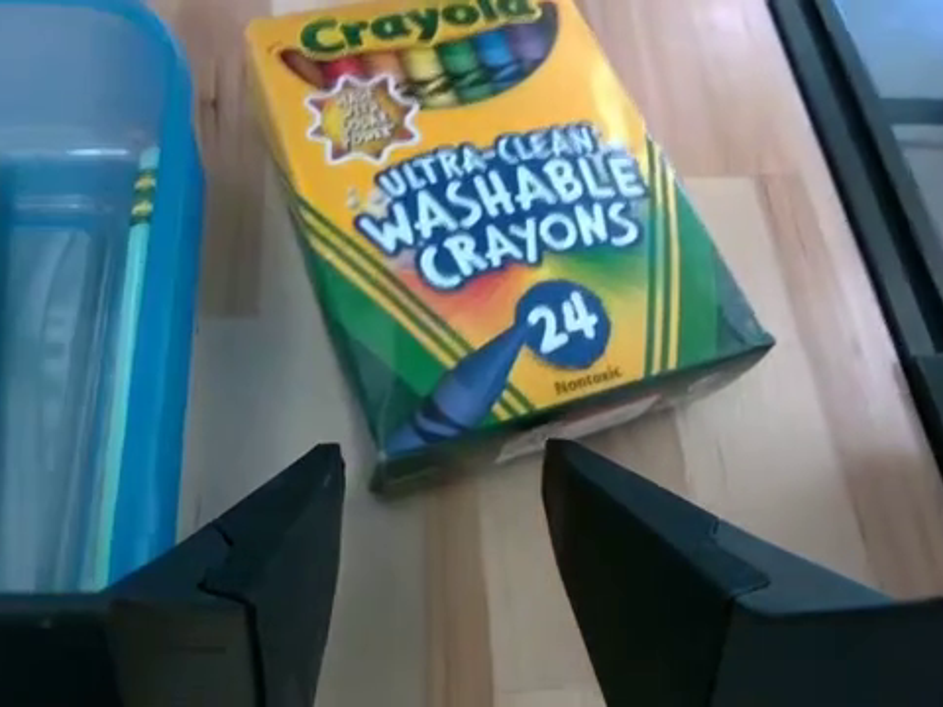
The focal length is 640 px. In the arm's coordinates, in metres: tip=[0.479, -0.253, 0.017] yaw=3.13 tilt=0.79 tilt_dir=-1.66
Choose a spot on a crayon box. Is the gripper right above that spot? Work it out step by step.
Crayon box: pixel (535, 303)
Where the gripper would land: (439, 471)
Offset right in the picture ≈ 0.015 m
Offset up in the picture ≈ 0.024 m
Picture right, in the arm's axes = (cos(yaw), sin(yaw)) = (cos(3.13), sin(3.13)) = (-1.000, 0.012)
Picture up, in the arm's axes = (-sin(yaw), cos(yaw)) = (-0.012, -1.000)
Move = offset right * picture right + offset up * picture up = 0.015 * (-1.000, 0.012) + 0.024 * (-0.012, -1.000) = (-0.015, -0.024) m
Goal = tip + move = (0.479, -0.253) + (-0.015, -0.024) = (0.464, -0.277) m
Distance to move = sqrt((-0.015)^2 + (-0.024)^2) = 0.028 m
Lined up (within 0.02 m)? 0.028 >= 0.02, so no
